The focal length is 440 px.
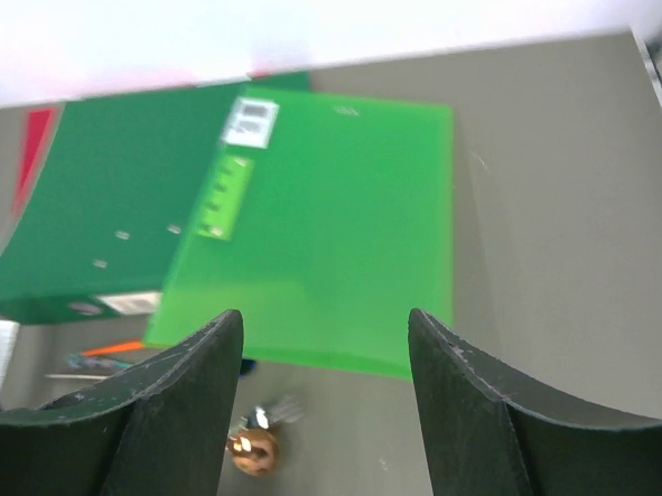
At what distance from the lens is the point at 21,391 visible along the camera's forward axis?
0.450 metres

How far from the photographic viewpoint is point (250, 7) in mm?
481

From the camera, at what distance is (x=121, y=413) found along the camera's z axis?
65 mm

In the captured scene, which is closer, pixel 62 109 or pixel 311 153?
pixel 311 153

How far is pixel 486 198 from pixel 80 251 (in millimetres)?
418

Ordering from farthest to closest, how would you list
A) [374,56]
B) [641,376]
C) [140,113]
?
[374,56], [140,113], [641,376]

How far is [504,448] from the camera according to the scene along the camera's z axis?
2.63 inches

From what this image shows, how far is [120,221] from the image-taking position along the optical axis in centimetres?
43.9

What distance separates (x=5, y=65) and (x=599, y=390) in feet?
2.441

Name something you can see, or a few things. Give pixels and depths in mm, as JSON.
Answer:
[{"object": "bright green flat folder", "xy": [336, 232], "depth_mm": 403}]

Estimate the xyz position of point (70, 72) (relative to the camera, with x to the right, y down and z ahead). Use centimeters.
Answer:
(-32.6, -21.9, 55.1)

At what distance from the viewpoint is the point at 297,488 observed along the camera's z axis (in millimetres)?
389

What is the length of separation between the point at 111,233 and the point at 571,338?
0.456 m

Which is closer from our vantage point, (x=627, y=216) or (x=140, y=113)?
(x=627, y=216)

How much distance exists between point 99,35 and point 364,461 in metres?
0.537

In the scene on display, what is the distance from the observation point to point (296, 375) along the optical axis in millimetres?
426

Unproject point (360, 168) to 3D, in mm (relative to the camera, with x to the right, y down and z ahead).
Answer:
(29, -80, 446)

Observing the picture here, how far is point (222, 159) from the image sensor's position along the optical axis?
17.77 inches
